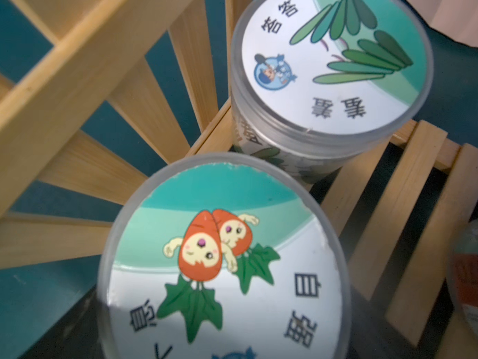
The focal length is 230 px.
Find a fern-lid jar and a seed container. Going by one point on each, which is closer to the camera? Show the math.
Fern-lid jar: at (331, 56), depth ≈ 9.7 cm
Seed container: at (223, 273), depth ≈ 7.5 cm
Compare the depths: 7.5 < 9.7
Closer to the camera: seed container
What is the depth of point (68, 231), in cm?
10.7
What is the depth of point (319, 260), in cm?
7.6
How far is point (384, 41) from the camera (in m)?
0.097
